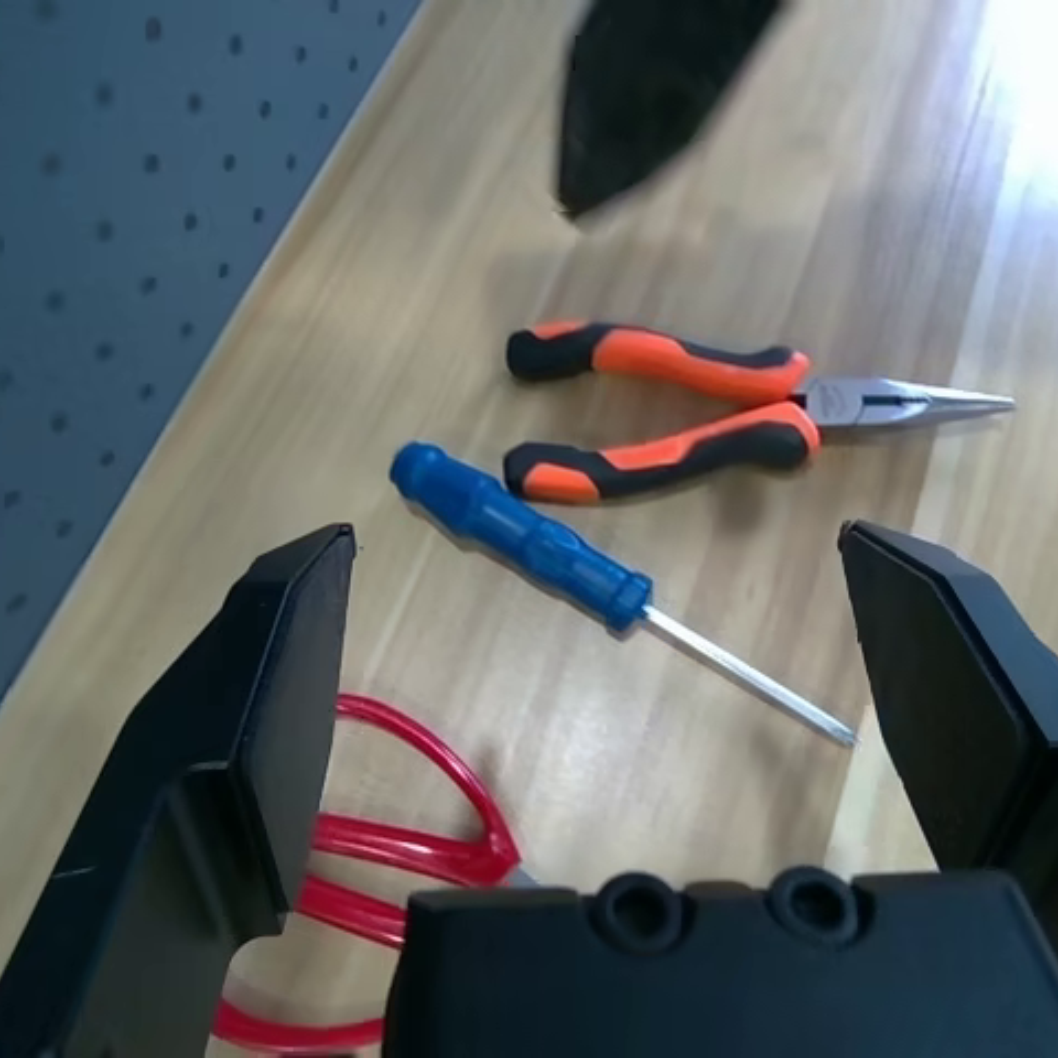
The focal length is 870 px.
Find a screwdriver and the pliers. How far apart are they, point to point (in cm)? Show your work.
Screwdriver: pixel (459, 497), depth ≈ 26.7 cm
Pliers: pixel (774, 435), depth ≈ 27.0 cm
Offset in the image plane ≈ 9.9 cm
Depth offset = 27.0 - 26.7 = 0.3 cm
Total distance = √(offset in the image plane² + depth offset²) = √(9.9² + 0.3²) = 9.9 cm
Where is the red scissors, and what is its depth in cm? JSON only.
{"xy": [490, 860], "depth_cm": 23.9}
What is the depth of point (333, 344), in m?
0.303
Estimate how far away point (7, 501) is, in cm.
24.0
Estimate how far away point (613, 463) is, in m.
0.273
